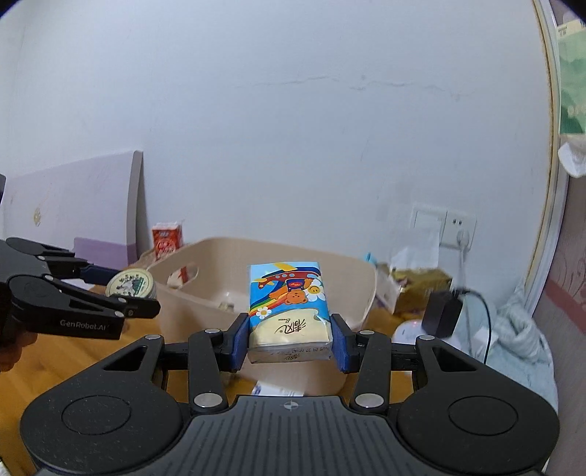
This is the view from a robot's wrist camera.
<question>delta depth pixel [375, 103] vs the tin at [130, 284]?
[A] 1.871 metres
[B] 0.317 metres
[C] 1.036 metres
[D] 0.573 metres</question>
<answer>[B] 0.317 metres</answer>
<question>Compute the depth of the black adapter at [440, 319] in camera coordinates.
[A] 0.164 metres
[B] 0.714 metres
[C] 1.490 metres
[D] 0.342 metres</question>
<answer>[D] 0.342 metres</answer>
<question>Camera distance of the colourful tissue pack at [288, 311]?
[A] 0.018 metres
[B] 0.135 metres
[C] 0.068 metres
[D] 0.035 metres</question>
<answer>[B] 0.135 metres</answer>
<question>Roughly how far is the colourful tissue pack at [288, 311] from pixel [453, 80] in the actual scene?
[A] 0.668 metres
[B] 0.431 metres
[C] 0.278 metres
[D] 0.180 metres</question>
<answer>[A] 0.668 metres</answer>
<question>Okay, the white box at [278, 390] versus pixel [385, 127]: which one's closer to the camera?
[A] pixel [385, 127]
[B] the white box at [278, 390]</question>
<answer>[B] the white box at [278, 390]</answer>
